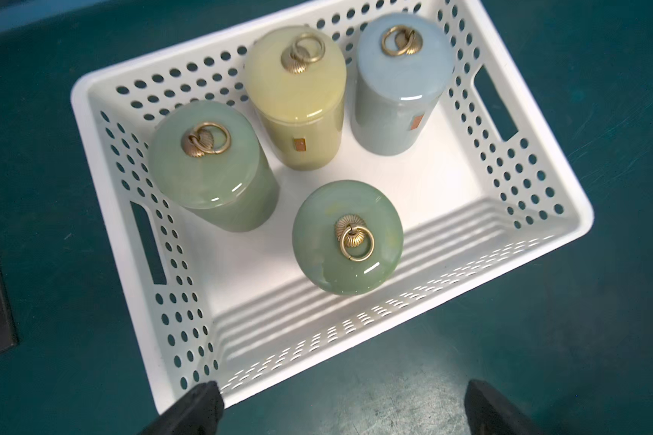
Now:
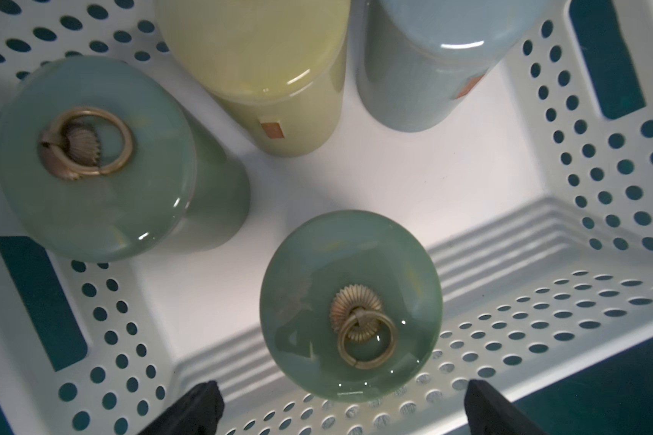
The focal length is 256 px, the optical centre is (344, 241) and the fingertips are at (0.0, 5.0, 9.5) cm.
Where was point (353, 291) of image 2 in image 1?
[349, 217]
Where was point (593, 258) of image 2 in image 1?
[518, 236]
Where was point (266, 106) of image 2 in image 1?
[297, 127]
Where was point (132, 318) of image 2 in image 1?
[189, 274]
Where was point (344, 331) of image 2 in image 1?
[343, 238]
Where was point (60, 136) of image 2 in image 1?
[197, 134]
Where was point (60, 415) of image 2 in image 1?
[156, 310]
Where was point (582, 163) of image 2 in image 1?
[498, 171]
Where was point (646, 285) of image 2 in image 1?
[542, 238]
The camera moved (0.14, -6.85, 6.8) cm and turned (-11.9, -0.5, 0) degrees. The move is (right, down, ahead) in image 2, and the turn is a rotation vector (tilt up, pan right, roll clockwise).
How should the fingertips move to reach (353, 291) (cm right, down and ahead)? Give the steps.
In image 1: (349, 217)
Lens distortion: small
Corrected for the turn = (349, 217) rotated by (11.9, 0.5, 0) degrees = (352, 161)
Parallax in y = 161 - 291 = -130 px
Pixels from centre = 161 - 241 = -80 px
Depth = (focal length · move down - pixels from centre · move ahead) / parallax = (256 · (-6.85) - (-80) · 6.8) / (-130) = (-1753.6 - (-544)) / (-130) = -1209.6 / (-130) = 9.3 cm
Right of the camera = (x - centre x) · depth / focal length = (353 - 344) · 9.3 / 256 = 0.3 cm
Down from the camera = (y - centre y) · depth / focal length = (291 - 241) · 9.3 / 256 = 1.8 cm
Offset = (right, down, depth) - fingertips = (0.3, 1.8, 9.3) - (0.0, 5.0, 9.5) = (0.3, -3.2, -0.2) cm
Is that point where the fingertips would close? no
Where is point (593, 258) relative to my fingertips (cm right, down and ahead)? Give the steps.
In image 1: (518, 236)
Lens distortion: small
Corrected for the turn = (518, 236) rotated by (11.9, 0.5, 0) degrees = (526, 182)
Parallax in y = 182 - 258 = -76 px
Pixels from centre = 182 - 241 = -59 px
Depth = (focal length · move down - pixels from centre · move ahead) / parallax = (256 · (-6.85) - (-59) · 6.8) / (-76) = (-1753.6 - (-401.2)) / (-76) = -1352.4 / (-76) = 17.8 cm
Right of the camera = (x - centre x) · depth / focal length = (593 - 344) · 17.8 / 256 = 17.3 cm
Down from the camera = (y - centre y) · depth / focal length = (258 - 241) · 17.8 / 256 = 1.2 cm
Offset = (right, down, depth) - fingertips = (17.3, 1.2, 17.8) - (0.0, 5.0, 9.5) = (17.3, -3.8, 8.3) cm
Is that point where the fingertips would close? no
